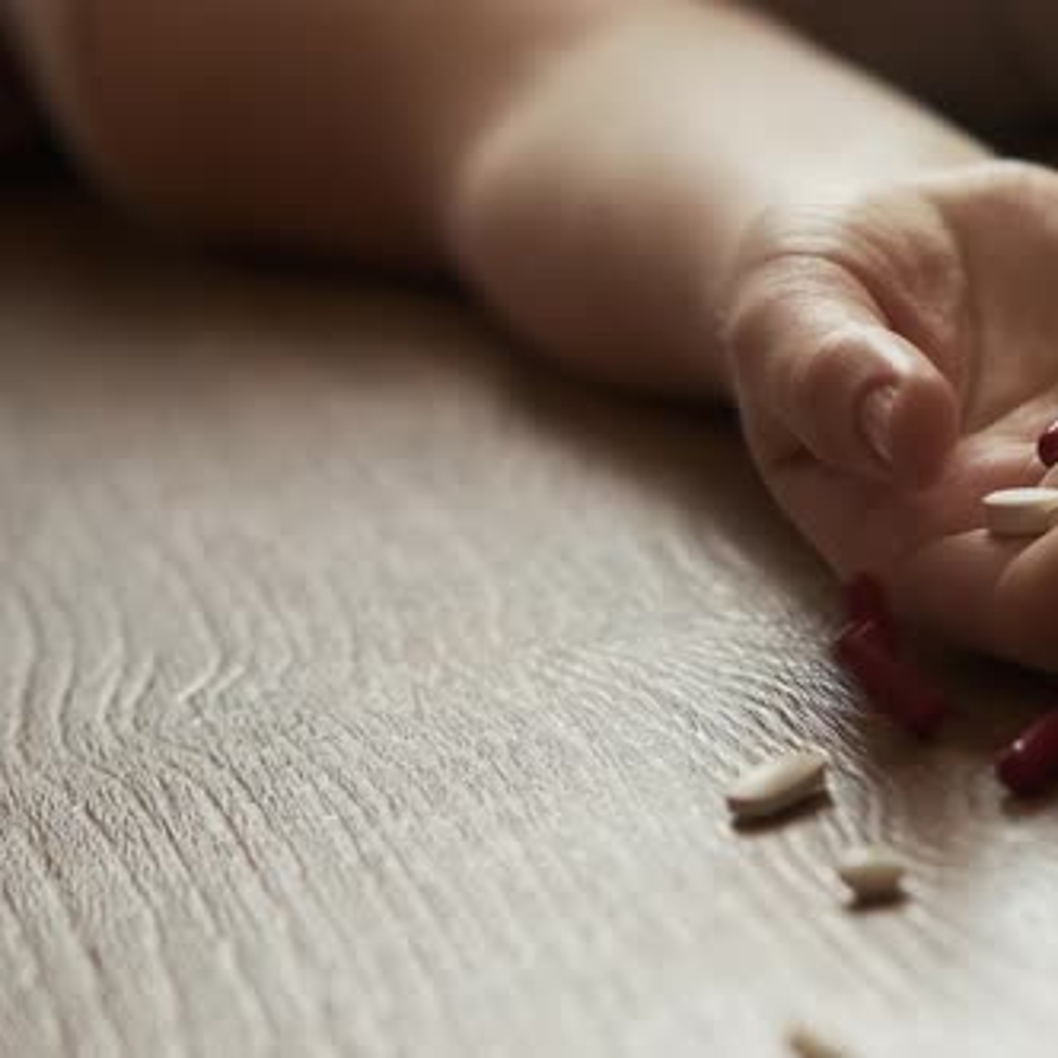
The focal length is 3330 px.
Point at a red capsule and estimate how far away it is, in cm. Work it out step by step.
Location: (890, 680)
Edges: (842, 629), (935, 728)
Span in the image = sqrt((935 - 842)^2 + (728 - 629)^2) = 136 px
Real span: about 1.9 cm
Distance from the camera = focal length * real span / span in the image = 3330 * 1.9 / 136 = 46.5 cm
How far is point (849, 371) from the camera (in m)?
0.448
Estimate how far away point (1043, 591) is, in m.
0.442
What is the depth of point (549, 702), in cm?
47.8
